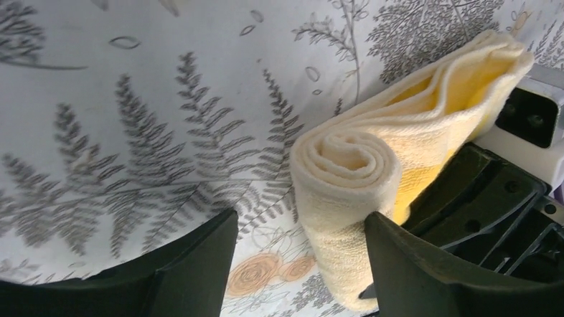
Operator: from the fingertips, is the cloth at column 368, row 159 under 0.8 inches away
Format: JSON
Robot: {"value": false}
